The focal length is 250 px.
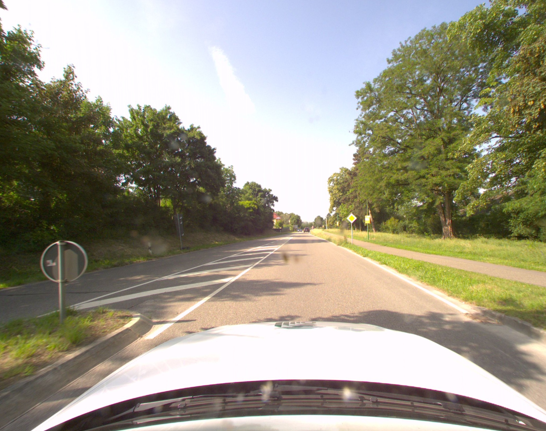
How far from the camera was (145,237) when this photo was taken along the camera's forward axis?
22.7 meters

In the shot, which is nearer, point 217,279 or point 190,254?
point 217,279

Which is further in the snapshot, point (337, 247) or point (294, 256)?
point (337, 247)

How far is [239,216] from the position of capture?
139ft

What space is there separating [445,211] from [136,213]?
28.4 m

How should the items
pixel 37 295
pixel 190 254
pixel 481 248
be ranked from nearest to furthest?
pixel 37 295 < pixel 481 248 < pixel 190 254

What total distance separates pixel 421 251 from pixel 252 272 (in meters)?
11.2

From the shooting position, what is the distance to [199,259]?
46.2 feet

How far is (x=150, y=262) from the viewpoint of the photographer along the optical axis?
14060 millimetres

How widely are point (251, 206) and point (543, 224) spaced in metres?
41.5

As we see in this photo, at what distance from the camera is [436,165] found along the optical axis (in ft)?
67.3

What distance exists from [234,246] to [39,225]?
13.2m

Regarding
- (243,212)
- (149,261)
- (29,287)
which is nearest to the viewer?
(29,287)

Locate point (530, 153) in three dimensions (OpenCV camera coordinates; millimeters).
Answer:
(11680, -2797, 10752)

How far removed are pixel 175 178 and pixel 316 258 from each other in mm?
17110

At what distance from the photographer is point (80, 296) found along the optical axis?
6.51 m

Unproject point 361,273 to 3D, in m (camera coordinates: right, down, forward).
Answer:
(2.96, 1.93, 8.19)

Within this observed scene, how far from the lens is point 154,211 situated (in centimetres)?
2479

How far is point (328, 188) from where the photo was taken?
7144 centimetres

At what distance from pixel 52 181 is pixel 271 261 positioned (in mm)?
11693

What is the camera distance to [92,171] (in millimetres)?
14829

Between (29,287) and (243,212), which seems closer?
(29,287)

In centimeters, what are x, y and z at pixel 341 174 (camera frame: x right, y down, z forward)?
(1996, -1151, 7218)
